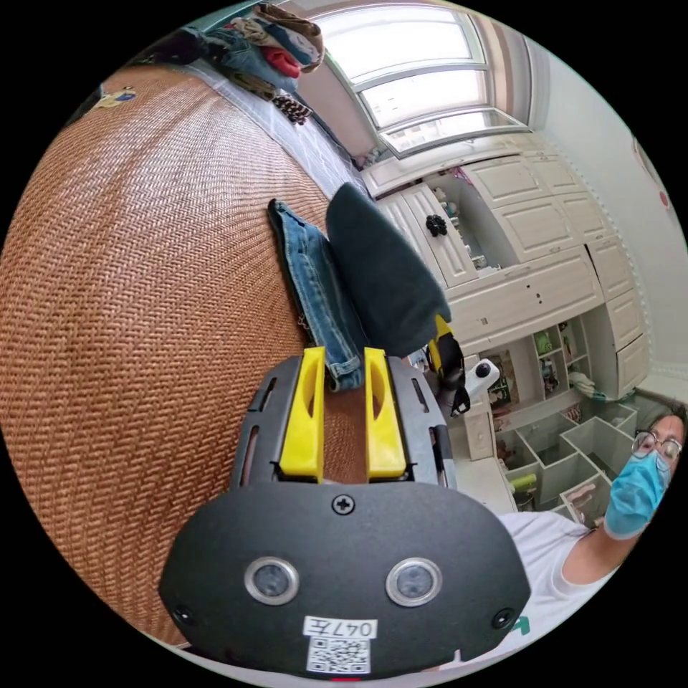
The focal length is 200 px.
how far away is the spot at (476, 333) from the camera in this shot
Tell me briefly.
6.7 feet, roughly.

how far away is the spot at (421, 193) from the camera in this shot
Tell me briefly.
7.2 feet, roughly.

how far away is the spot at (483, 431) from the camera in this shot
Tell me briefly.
6.9 feet, roughly.

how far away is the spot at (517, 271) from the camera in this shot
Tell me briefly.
5.9 feet, roughly.

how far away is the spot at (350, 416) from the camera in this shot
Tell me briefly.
1.1 feet, roughly.

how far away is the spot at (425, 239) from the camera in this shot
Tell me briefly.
7.4 feet, roughly.

